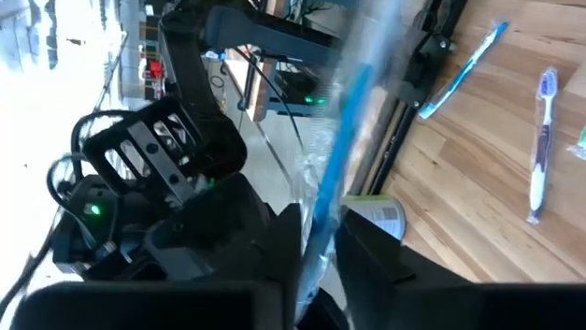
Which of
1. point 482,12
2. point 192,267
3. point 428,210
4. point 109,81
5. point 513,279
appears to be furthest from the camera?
point 109,81

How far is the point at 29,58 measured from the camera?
3.736 metres

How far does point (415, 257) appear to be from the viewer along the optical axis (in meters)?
0.066

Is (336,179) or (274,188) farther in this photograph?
(274,188)

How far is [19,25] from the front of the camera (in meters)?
3.680

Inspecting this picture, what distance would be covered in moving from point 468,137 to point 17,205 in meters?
4.350

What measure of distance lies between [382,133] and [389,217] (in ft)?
0.597

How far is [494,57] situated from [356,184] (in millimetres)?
388

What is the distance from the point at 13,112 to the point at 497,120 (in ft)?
15.391

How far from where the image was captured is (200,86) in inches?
12.91

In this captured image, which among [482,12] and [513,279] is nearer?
[513,279]

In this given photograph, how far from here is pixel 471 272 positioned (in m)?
0.472

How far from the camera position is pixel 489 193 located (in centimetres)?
44.8

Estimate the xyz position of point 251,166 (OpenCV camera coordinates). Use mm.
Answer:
(-641, 30, 4742)

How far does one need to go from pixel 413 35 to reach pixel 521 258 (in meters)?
0.400

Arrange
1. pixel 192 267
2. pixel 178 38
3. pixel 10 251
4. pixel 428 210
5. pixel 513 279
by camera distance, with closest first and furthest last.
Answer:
pixel 192 267 → pixel 178 38 → pixel 513 279 → pixel 428 210 → pixel 10 251

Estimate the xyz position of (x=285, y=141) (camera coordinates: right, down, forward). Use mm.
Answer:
(-87, -273, 3553)

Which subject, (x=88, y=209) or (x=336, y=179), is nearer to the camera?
(x=336, y=179)

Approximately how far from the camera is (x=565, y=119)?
361 millimetres

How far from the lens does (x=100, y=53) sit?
421.7 centimetres

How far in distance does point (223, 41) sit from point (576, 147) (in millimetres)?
470

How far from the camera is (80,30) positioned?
4.067m

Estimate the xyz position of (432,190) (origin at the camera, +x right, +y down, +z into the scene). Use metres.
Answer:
(0.254, 0.046, 0.546)
